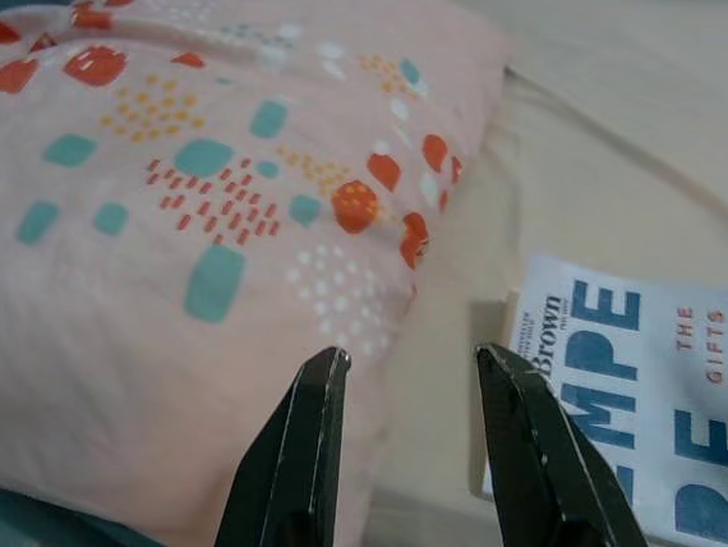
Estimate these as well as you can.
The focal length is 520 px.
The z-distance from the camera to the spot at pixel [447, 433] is 31.2 cm.
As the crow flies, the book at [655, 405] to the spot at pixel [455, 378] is 11.5 cm.
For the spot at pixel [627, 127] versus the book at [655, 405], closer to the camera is the book at [655, 405].
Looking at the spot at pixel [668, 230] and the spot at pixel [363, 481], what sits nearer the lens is the spot at pixel [363, 481].
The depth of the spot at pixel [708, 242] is 42.0 cm.
